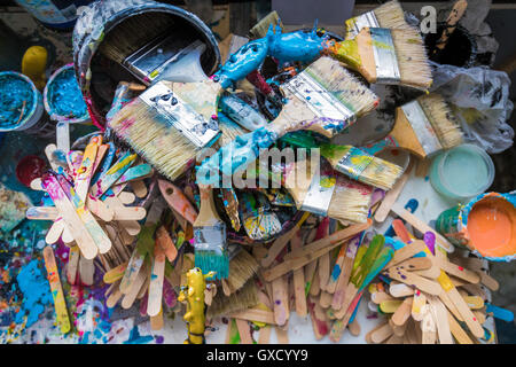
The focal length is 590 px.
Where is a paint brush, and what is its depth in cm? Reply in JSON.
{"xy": [301, 110], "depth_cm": 61.6}
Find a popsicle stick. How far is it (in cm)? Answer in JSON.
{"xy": [56, 290], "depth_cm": 76.1}
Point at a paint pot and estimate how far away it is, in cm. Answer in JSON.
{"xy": [462, 172], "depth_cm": 78.0}
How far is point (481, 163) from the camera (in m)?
0.78
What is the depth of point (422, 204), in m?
0.79
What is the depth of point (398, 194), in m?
0.78
